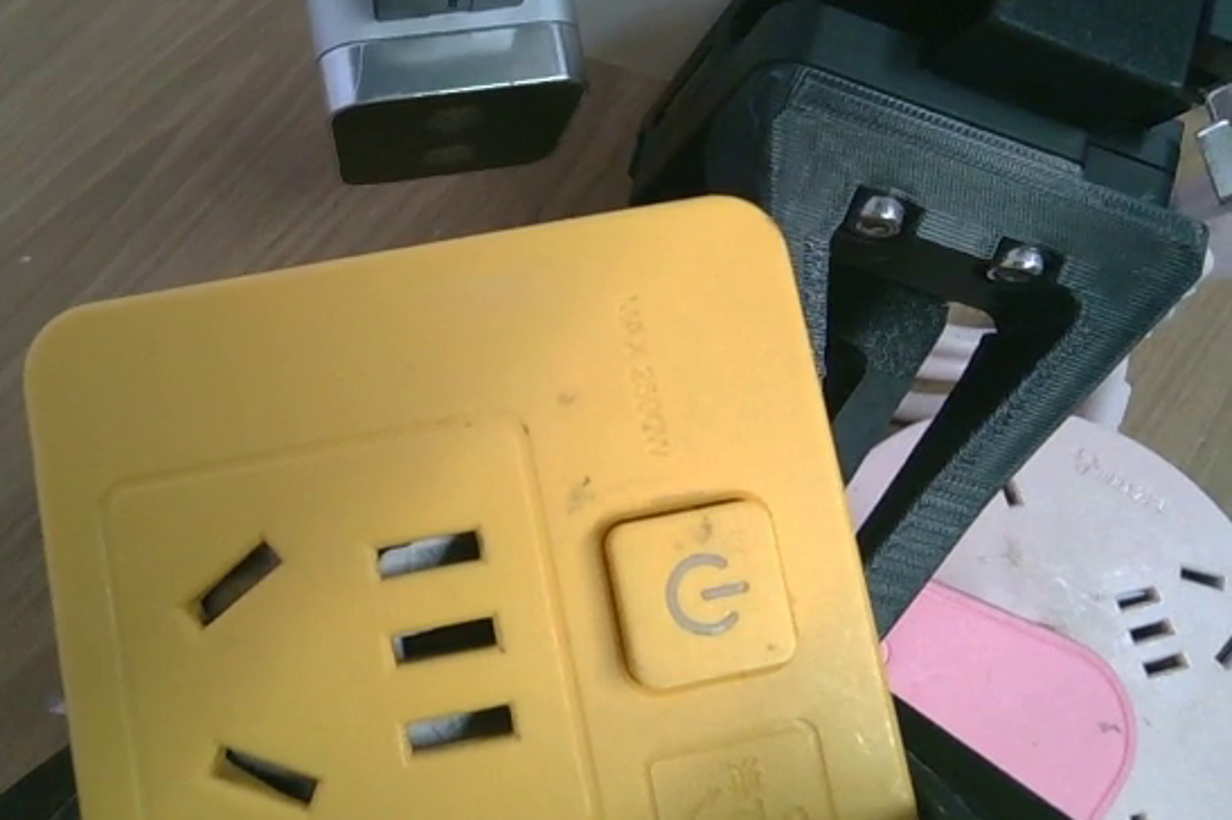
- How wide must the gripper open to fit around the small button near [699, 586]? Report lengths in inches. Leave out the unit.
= 0.5
